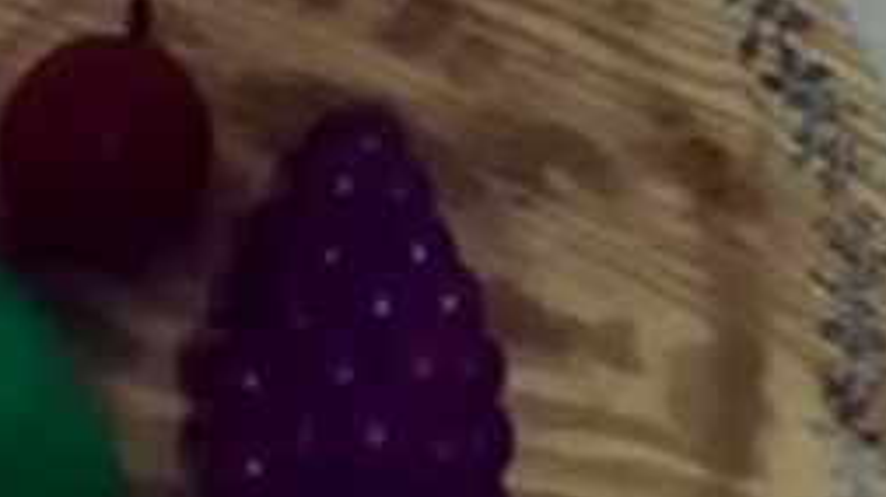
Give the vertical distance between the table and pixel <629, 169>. Its height is 0.0 cm.
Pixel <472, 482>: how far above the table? Its height is 4.8 cm.
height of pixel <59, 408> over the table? Its height is 4.2 cm.
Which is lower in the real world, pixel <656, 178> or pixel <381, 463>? It's pixel <656, 178>.
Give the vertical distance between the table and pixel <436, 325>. Its height is 4.8 cm.
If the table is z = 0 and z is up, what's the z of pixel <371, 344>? It's 5.0 cm up.
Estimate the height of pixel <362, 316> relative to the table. It's 4.8 cm up.
